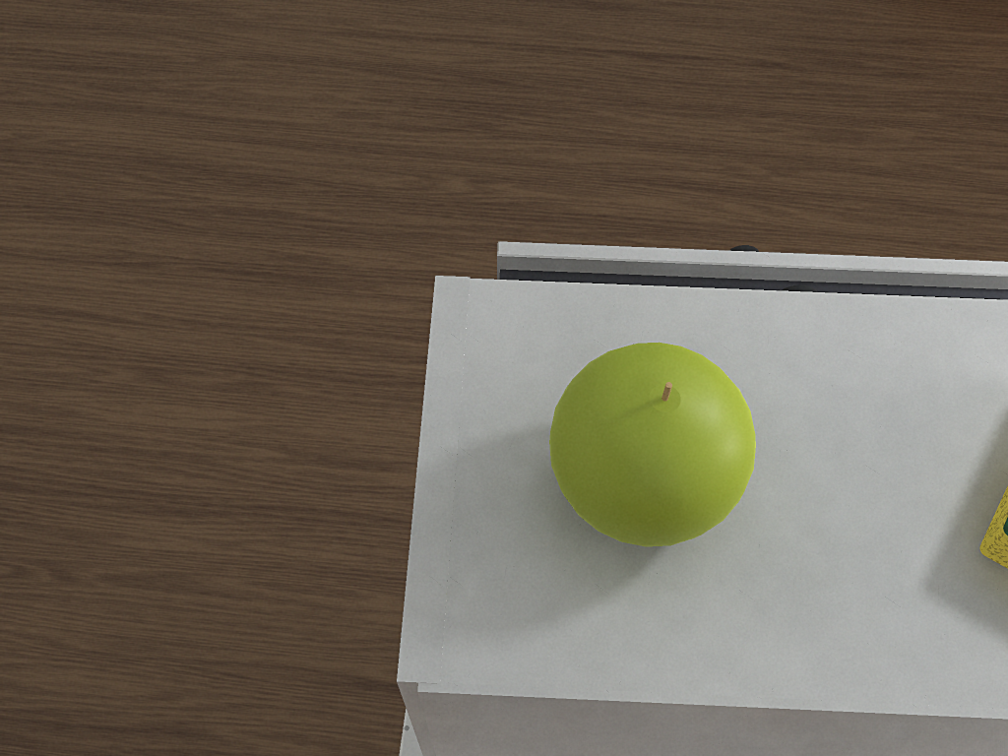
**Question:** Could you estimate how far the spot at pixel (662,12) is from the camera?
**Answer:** 8.2 feet

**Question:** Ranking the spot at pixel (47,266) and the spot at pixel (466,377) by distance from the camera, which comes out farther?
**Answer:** the spot at pixel (47,266)

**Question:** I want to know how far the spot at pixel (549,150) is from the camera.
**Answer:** 7.4 feet

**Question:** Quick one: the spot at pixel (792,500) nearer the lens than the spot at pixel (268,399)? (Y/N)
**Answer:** Y

